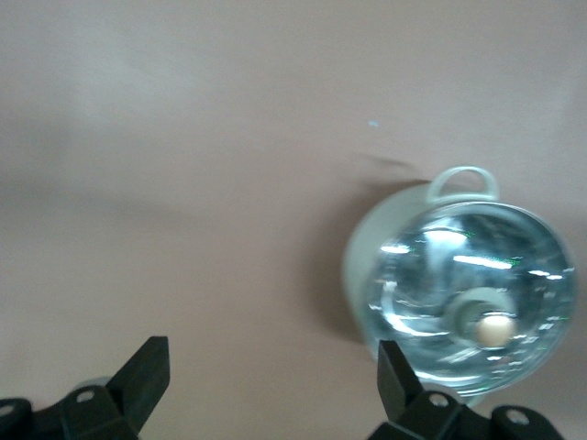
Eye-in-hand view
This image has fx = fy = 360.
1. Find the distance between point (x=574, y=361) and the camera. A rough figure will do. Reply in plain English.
Somewhere near 0.56 m.
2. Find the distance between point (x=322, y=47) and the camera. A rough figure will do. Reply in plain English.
Somewhere near 0.46 m.
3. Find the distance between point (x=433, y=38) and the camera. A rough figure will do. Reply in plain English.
Somewhere near 0.46 m.
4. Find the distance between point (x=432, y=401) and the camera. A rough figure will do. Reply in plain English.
Somewhere near 0.10 m.
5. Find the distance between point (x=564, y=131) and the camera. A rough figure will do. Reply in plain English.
Somewhere near 0.48 m.
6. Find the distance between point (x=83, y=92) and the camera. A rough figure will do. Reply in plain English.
Somewhere near 0.47 m.
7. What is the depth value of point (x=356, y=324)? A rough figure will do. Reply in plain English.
0.55 m or so.
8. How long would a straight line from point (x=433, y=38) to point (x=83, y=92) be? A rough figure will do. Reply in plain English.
They're about 0.47 m apart.
